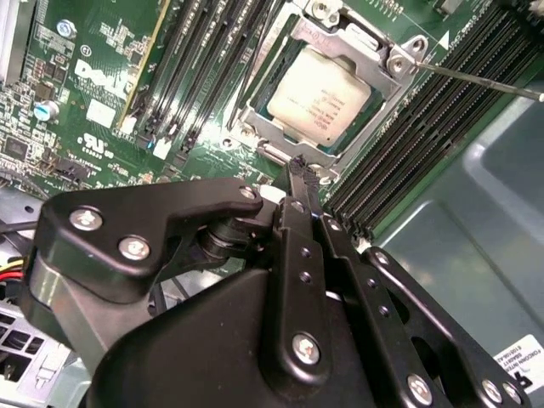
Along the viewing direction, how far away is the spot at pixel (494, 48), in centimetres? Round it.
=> 16 cm
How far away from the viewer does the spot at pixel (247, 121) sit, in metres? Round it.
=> 0.18 m
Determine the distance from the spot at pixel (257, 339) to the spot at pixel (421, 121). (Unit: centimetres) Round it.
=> 16 cm
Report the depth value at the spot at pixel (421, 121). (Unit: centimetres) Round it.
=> 18 cm
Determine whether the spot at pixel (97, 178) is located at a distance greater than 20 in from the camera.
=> nope
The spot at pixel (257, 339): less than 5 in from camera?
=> yep
